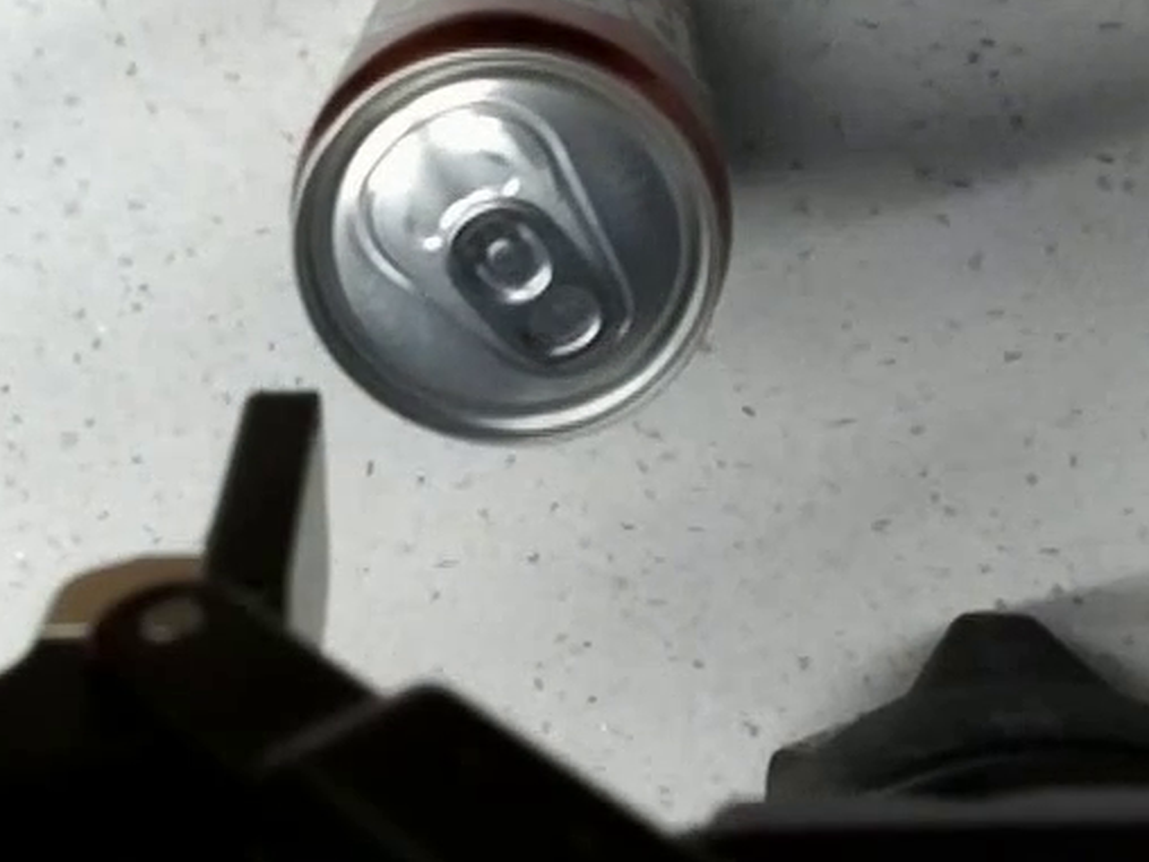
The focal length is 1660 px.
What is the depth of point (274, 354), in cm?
32.8
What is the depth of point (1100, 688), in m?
0.327
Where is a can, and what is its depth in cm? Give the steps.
Pixel: (507, 184)
Endpoints: (295, 198), (716, 128)
Size in pixels = sqrt((716 - 295)^2 + (198 - 128)^2) = 427 px
True size: about 5.2 cm
Depth = focal length * true size / size in pixels = 1660 * 5.2 / 427 = 20.2 cm
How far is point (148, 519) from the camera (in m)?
0.346
